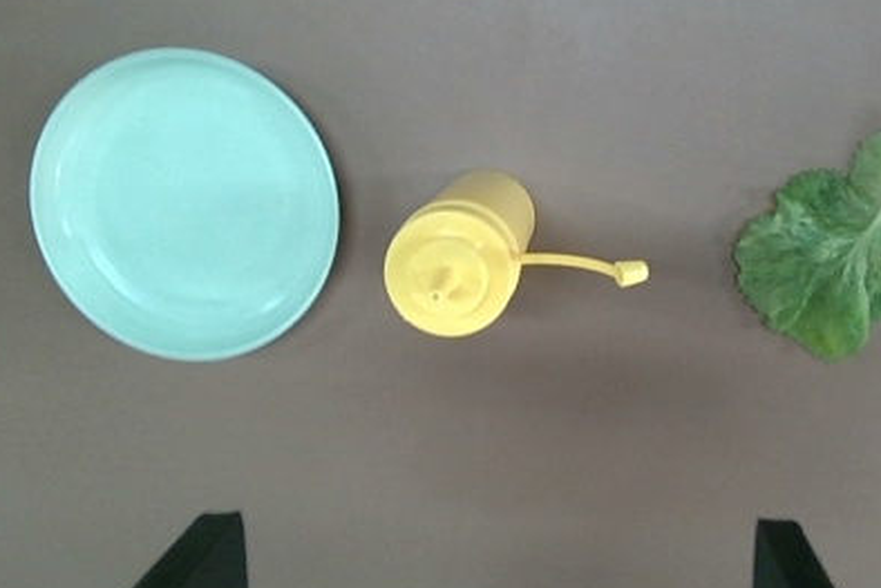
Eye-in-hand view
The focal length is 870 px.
fingers to the yellow squeeze bottle how far
Options: 23.9 centimeters | 5.4 centimeters | 50.3 centimeters | 11.3 centimeters
Answer: 23.9 centimeters
How much does the wrist need to advance for the fingertips to be even with the lettuce leaf?
Options: 11.9 centimeters | 17.6 centimeters | 38.6 centimeters | 26.1 centimeters
Answer: 38.6 centimeters
how much to nudge the hand left or right for the lettuce leaf
Options: 18.4 centimeters right | 18.4 centimeters left
Answer: 18.4 centimeters right
